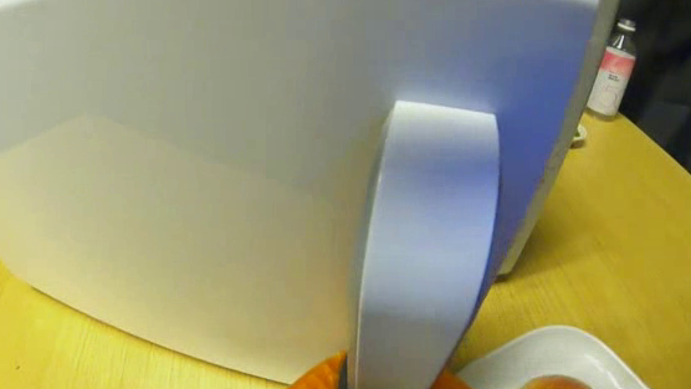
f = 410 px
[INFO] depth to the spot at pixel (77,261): 0.171 meters
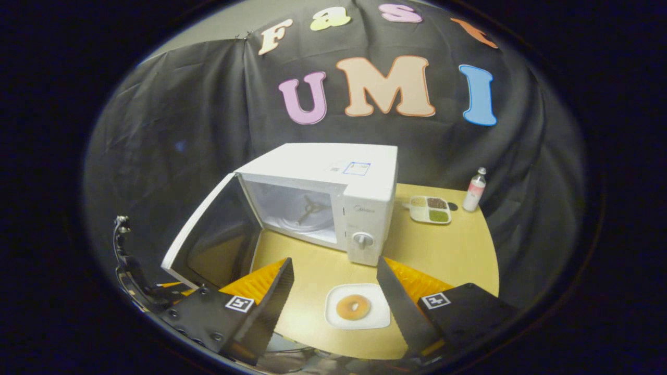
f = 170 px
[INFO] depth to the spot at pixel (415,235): 0.447 meters
